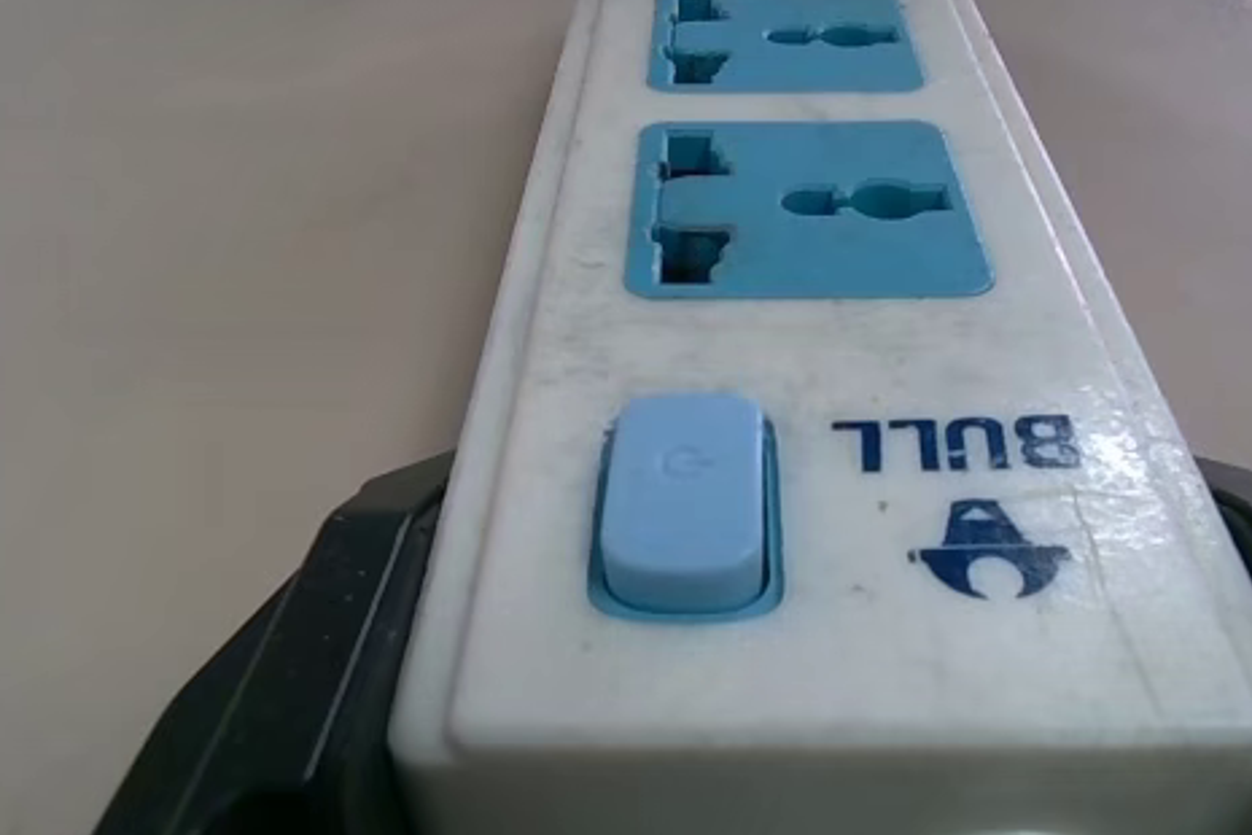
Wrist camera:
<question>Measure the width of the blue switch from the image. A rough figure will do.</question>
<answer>1 cm</answer>
